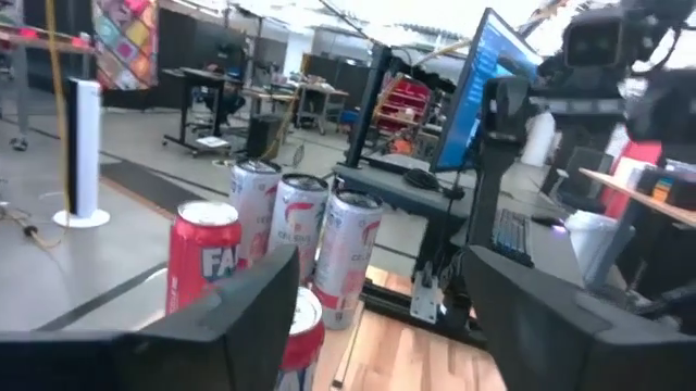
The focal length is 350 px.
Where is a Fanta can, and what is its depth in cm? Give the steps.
Location: (203, 261)
Endpoints: (169, 256), (240, 260)
Size in the image = √((240 - 169)² + (260 - 256)²) = 71 px
Physical size ≈ 6.3 cm
Depth = focal length · physical size / size in the image = 350 · 6.3 / 71 = 31.1 cm
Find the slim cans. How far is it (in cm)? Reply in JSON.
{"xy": [299, 223], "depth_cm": 37.8}
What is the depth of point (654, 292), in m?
2.886
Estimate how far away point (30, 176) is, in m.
2.704
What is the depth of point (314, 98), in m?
5.651
